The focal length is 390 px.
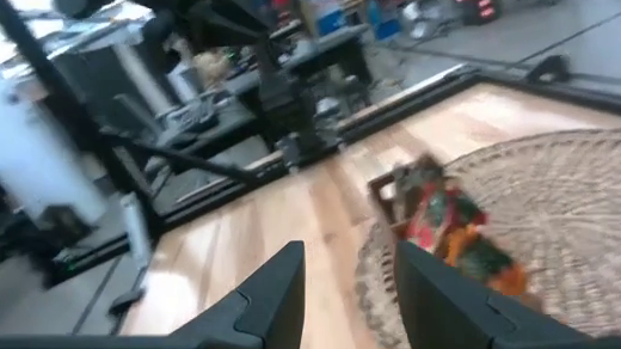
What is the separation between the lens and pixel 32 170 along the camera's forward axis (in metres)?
3.70

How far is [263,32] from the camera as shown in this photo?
0.47 metres

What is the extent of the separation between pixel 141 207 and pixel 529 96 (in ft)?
2.42

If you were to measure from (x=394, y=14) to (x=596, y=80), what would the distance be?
125.58 inches

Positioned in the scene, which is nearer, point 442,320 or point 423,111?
point 442,320

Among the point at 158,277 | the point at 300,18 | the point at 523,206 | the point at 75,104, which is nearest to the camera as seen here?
the point at 523,206

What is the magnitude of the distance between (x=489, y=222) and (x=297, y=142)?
0.46 metres

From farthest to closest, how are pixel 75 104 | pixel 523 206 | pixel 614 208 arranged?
pixel 75 104, pixel 523 206, pixel 614 208

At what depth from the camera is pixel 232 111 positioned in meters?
1.27

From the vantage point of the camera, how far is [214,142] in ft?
3.68

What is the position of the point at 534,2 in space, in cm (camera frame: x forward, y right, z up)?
(438.4, 252.5, 193.2)

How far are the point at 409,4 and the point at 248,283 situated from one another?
571.1 cm

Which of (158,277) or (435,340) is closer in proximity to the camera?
(435,340)

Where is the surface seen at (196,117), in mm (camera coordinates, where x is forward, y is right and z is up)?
(1278, -374, 185)

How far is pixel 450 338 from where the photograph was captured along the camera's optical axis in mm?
72

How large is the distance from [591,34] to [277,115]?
3477mm

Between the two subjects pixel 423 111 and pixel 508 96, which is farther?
pixel 423 111

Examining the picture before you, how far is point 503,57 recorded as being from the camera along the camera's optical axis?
3.34m

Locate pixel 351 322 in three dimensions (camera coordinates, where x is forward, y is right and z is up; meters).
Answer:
(0.373, 0.040, -0.144)

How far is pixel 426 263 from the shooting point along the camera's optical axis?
0.291 ft

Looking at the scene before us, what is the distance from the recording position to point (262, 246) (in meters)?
0.58

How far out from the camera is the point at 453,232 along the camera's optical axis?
0.31 metres

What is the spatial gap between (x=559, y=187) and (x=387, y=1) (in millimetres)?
5326
